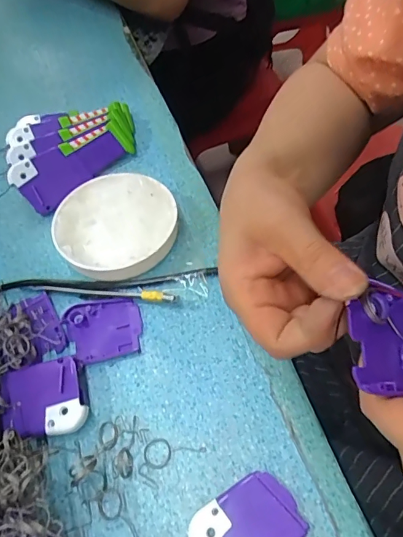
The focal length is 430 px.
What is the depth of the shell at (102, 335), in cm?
34.2
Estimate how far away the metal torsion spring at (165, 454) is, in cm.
29.3
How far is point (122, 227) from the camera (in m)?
0.364
